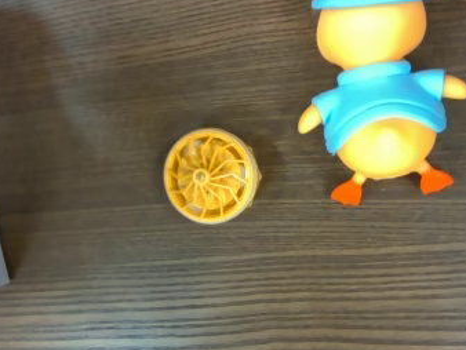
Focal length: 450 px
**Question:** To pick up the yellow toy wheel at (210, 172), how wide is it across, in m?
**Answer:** About 0.052 m.

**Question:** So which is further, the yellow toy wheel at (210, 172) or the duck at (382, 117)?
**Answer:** The yellow toy wheel sits farther back.

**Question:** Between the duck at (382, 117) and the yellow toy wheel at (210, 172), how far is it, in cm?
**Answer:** Just about 9.3 cm.

